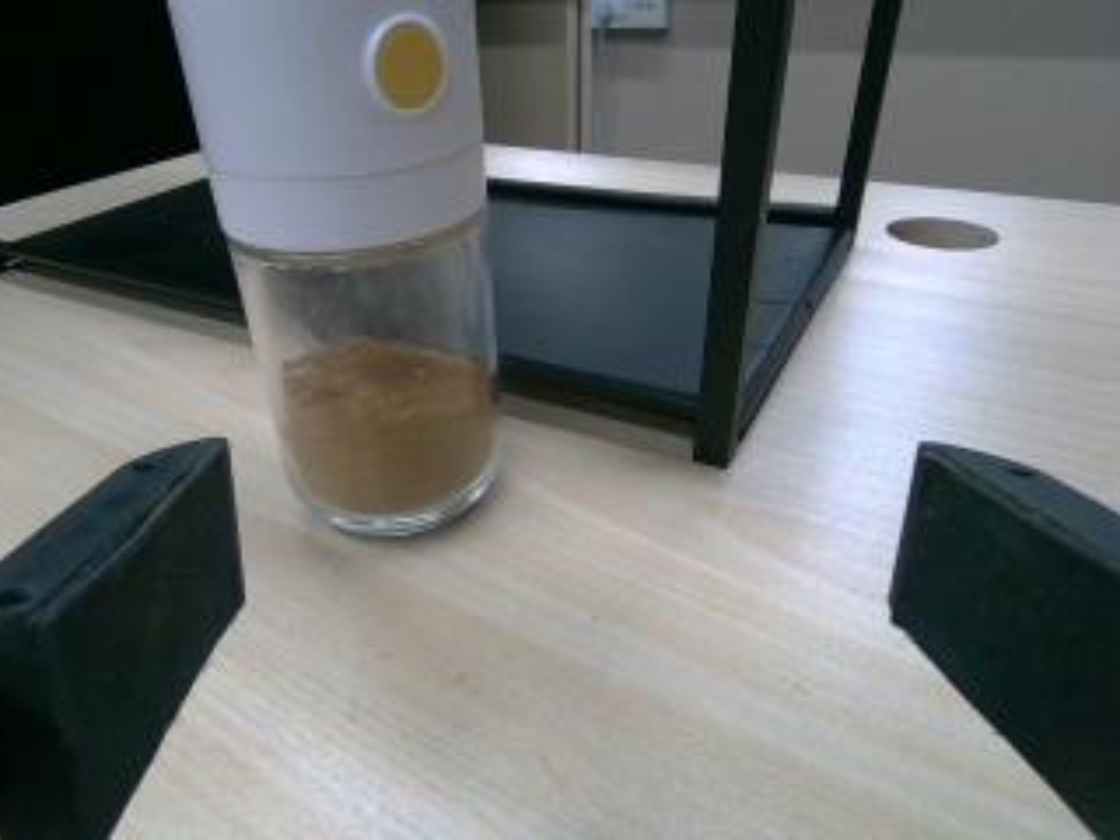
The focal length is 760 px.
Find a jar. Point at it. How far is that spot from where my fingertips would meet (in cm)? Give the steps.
Where the fingertips would meet: pixel (553, 465), depth: about 11.2 cm
Jar: pixel (337, 106), depth: about 15.2 cm
Forward = object depth - fingertip depth = 15.2 - 11.2 = 4.0 cm
Right of the fingertips: about -4.0 cm
Down from the fingertips: about -6.9 cm
Straight-line distance = sqrt(forward^2 + right^2 + down^2) = sqrt(4.0^2 + (-4.0)^2 + (-6.9)^2) = 8.9 cm
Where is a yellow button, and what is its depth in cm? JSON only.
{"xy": [407, 54], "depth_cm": 15.1}
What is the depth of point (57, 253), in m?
0.408
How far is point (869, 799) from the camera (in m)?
0.145
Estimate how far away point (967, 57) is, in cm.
120.8
